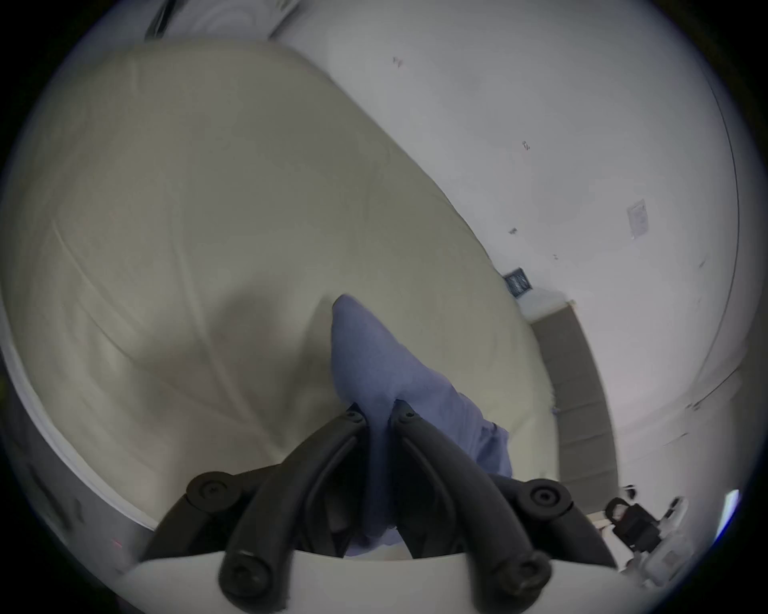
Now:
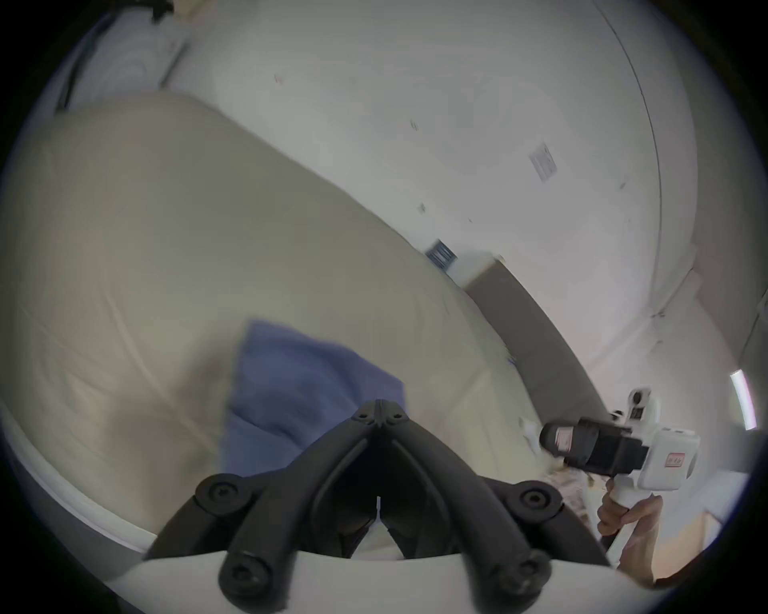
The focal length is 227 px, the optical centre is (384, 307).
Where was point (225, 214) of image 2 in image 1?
[339, 186]
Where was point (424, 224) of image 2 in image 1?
[511, 248]
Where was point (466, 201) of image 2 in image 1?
[557, 236]
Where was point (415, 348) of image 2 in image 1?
[487, 379]
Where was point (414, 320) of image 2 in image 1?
[490, 349]
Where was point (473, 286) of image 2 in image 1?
[539, 323]
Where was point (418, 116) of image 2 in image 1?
[531, 137]
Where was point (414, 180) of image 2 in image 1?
[513, 200]
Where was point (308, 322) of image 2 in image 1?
[408, 333]
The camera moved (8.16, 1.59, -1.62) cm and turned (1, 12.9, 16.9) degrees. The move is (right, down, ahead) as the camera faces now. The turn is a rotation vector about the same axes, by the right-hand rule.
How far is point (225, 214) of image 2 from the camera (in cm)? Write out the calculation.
Same point in image 1: (339, 186)
Lens distortion: too large to triangulate
Depth ≈ 30.0 cm
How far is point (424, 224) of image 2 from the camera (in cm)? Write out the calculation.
Same point in image 1: (511, 248)
Lens distortion: too large to triangulate
Depth ≈ 120.6 cm
